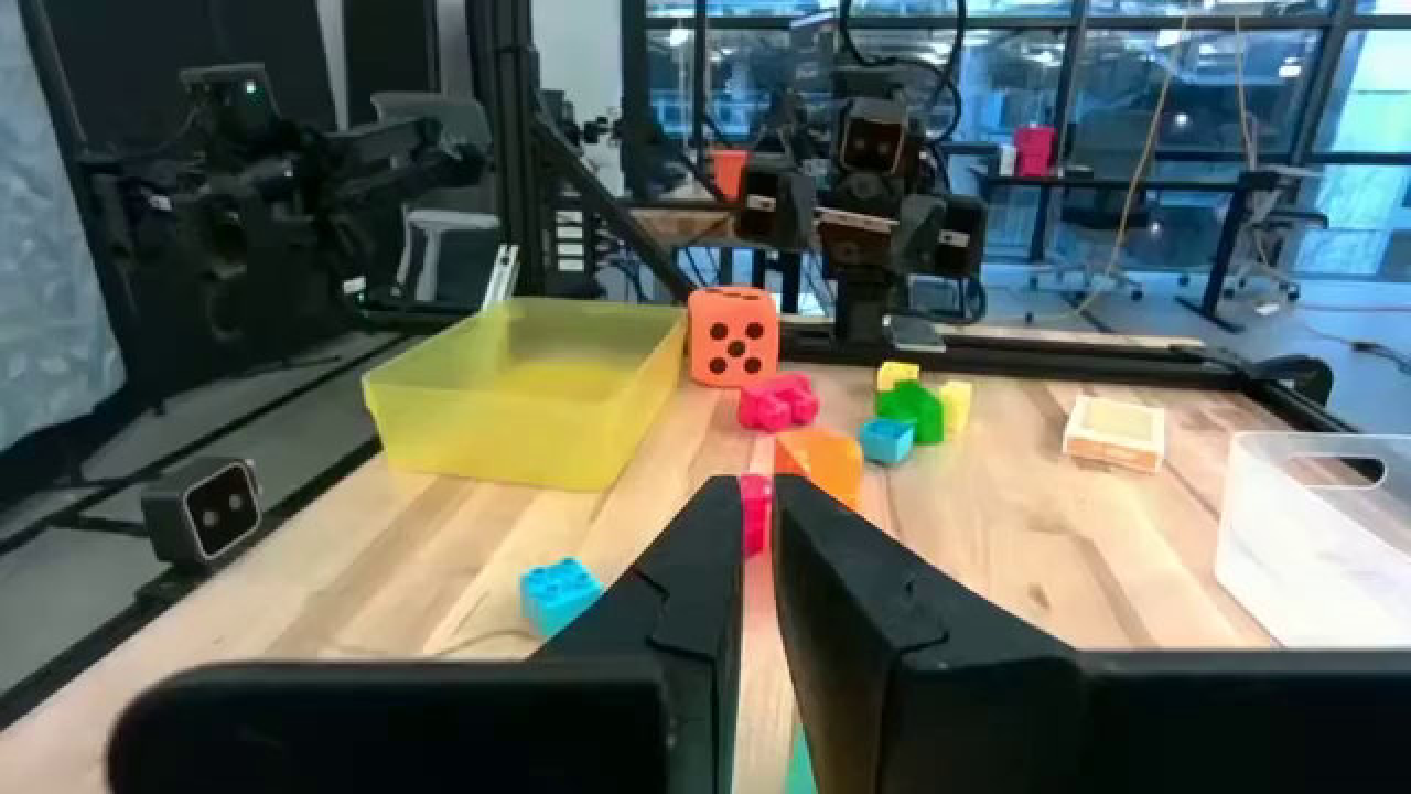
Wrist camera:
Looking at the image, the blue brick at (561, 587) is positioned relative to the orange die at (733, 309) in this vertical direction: down.
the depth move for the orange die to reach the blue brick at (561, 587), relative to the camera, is closer
